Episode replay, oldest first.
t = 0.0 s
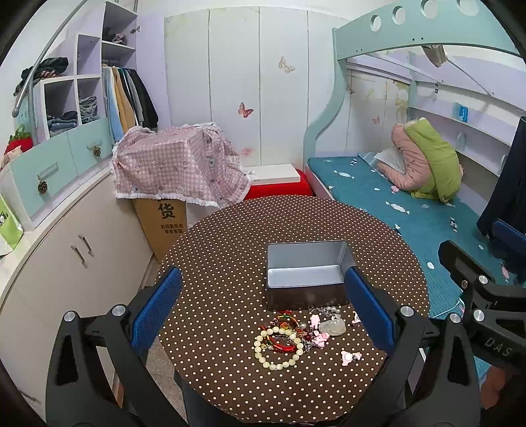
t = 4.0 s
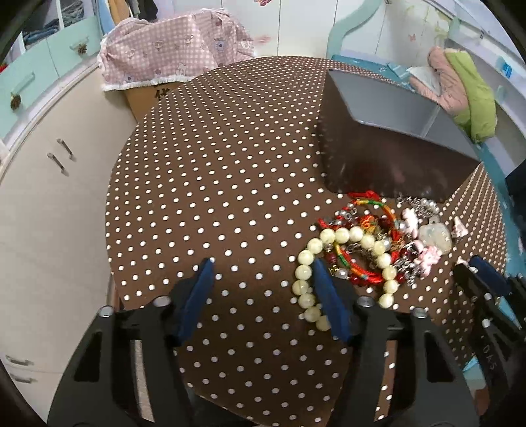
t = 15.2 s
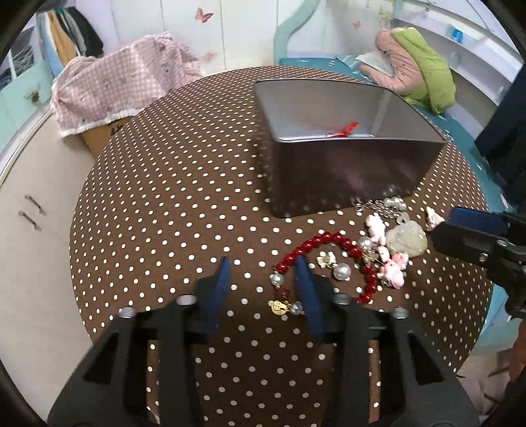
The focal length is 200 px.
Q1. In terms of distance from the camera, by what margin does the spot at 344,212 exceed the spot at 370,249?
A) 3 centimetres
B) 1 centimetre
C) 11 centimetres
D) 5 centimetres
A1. A

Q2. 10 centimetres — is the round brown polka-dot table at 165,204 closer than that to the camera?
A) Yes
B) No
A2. B

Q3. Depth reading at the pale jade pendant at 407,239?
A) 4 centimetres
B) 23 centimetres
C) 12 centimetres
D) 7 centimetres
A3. C

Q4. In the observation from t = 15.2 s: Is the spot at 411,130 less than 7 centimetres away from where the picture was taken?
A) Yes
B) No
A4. B

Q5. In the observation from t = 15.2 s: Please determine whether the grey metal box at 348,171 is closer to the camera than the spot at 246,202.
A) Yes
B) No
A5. A

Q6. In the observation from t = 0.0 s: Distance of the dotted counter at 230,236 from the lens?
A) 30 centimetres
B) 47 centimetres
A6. B

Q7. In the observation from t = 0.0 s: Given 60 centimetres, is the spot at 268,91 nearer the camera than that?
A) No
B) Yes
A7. A

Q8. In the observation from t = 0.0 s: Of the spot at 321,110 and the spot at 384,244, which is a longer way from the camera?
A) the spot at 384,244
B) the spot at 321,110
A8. B

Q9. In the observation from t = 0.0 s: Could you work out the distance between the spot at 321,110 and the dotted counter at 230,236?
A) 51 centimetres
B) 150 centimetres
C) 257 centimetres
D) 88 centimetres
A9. B

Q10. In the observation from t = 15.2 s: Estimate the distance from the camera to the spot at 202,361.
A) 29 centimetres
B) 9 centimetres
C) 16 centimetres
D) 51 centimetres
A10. B

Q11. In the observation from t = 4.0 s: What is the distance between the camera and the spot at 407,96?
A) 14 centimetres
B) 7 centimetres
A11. A

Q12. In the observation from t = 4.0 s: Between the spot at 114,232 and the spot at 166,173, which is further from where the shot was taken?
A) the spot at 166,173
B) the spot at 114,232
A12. A

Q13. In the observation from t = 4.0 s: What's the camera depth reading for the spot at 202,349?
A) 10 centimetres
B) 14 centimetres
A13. A

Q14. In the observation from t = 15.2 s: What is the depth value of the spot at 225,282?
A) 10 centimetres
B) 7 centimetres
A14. A

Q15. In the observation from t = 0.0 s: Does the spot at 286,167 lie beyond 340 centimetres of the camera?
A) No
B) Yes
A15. A

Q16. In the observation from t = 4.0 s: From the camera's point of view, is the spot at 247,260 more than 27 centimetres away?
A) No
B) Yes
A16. A

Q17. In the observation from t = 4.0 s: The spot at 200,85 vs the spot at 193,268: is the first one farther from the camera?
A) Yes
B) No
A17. A

